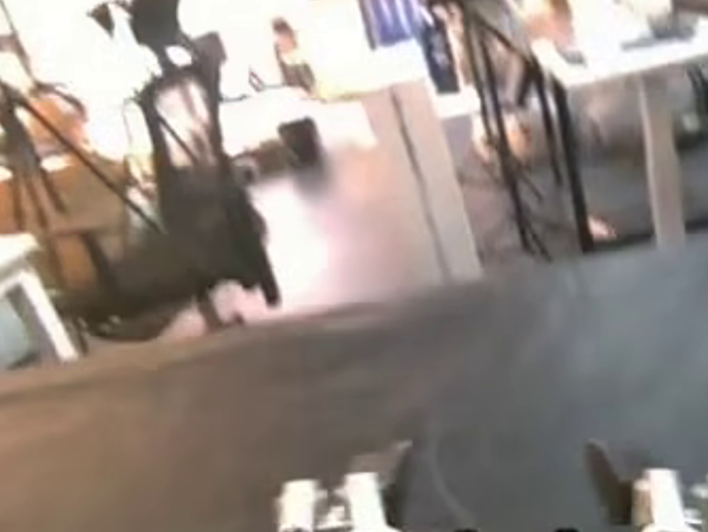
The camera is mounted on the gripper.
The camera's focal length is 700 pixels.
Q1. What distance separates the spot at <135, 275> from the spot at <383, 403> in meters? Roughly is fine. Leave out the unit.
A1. 1.7

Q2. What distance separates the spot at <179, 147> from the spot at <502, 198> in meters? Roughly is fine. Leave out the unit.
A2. 1.8

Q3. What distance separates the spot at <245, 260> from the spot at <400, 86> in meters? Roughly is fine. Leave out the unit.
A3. 1.1

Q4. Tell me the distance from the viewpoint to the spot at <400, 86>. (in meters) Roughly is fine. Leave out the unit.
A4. 1.1

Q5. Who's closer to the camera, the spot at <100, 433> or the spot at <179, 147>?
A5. spot at <100, 433>

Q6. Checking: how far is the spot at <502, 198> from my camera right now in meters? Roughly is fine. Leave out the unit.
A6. 3.3

